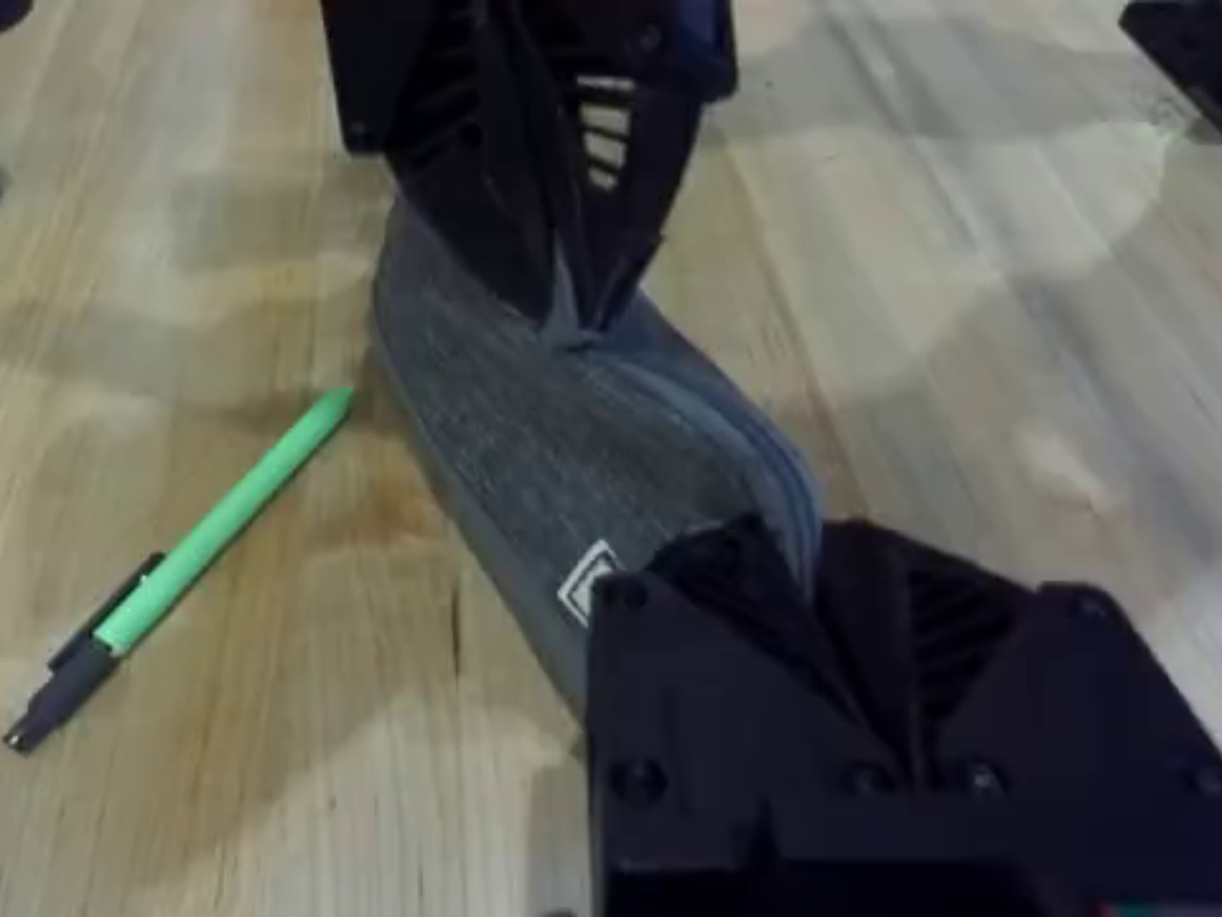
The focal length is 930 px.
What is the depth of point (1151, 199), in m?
0.41
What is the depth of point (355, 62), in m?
0.21
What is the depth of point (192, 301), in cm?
35.4
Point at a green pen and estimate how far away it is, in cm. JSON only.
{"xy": [166, 574], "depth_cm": 27.1}
